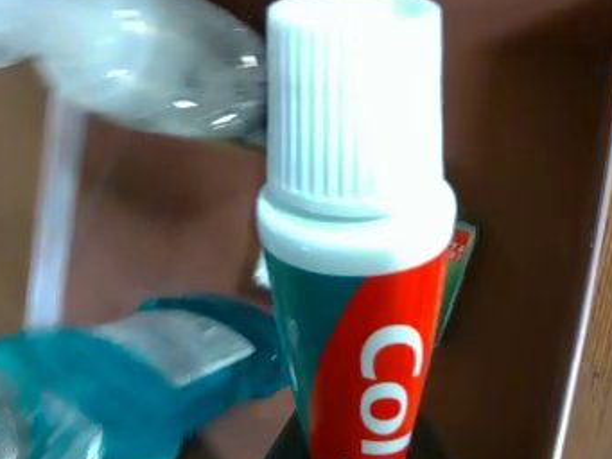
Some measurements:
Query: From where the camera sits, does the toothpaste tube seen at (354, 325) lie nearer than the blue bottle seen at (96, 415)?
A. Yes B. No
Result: A
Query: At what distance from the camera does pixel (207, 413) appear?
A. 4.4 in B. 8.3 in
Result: B
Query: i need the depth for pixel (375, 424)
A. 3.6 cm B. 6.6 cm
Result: B
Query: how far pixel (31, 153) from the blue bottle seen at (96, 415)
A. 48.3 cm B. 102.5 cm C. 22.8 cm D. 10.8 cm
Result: C
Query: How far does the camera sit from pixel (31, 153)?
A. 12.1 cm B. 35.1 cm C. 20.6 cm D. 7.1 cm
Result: B
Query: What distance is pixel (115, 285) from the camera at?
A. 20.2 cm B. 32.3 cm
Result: B
